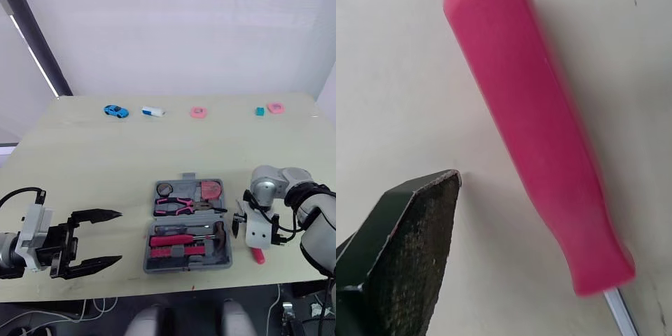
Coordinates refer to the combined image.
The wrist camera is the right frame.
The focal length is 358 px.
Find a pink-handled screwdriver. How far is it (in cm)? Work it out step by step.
Pixel: (539, 132)
Edges: (524, 186), (594, 158)
Apparent size = √((594 - 524)² + (186 - 158)²) = 75 px
Physical size ≈ 1.9 cm
Distance from the camera = focal length × physical size / apparent size = 358 × 1.9 / 75 = 9.1 cm
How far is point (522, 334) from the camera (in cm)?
11.4
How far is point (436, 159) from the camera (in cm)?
10.3
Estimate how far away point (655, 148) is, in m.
0.100
